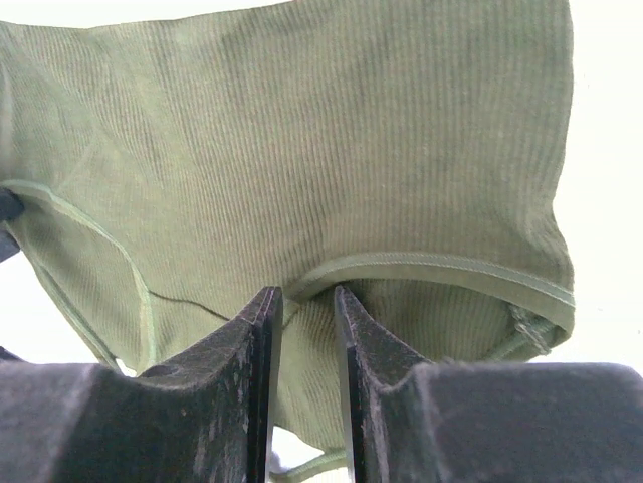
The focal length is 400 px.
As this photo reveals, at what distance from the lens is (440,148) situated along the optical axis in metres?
0.11

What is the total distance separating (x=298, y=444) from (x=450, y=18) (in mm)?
186

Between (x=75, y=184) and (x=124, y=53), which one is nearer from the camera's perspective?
(x=124, y=53)

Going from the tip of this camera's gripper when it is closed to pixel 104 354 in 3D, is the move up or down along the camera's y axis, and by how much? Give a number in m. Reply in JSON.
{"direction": "down", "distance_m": 0.048}

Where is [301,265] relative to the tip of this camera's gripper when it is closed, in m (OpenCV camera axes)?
(-0.003, -0.012, 0.000)

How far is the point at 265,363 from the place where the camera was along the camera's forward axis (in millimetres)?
106

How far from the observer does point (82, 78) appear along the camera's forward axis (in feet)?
0.54

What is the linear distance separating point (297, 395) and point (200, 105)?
12.7cm

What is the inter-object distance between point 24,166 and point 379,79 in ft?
0.66

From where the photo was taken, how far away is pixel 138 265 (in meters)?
0.20

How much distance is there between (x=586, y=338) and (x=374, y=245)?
0.230 feet

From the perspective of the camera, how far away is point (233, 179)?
0.15 meters

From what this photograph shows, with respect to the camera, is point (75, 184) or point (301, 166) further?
point (75, 184)

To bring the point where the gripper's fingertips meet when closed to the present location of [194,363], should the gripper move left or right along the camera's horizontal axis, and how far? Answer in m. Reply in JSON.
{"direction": "left", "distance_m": 0.020}

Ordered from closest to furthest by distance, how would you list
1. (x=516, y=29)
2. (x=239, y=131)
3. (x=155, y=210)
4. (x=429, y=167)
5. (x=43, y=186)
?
(x=516, y=29) → (x=429, y=167) → (x=239, y=131) → (x=155, y=210) → (x=43, y=186)

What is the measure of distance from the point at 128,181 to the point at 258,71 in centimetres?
8.6

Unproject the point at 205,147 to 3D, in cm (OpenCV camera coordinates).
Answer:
(-4.5, -3.6, 14.7)

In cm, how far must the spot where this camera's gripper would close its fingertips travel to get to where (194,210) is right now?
6.0

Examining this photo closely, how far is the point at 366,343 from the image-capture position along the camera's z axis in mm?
88

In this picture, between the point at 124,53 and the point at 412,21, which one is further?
the point at 124,53

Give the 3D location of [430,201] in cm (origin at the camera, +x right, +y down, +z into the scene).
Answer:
(3.2, -1.3, 12.0)

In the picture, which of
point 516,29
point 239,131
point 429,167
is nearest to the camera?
point 516,29

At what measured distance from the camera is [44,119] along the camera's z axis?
18.6 cm

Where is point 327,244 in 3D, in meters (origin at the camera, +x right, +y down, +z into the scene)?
(0.001, 0.000, 0.142)

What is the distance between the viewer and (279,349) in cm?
13.8

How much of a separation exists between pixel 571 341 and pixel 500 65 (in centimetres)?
8.3

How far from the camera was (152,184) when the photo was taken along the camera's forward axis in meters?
0.17
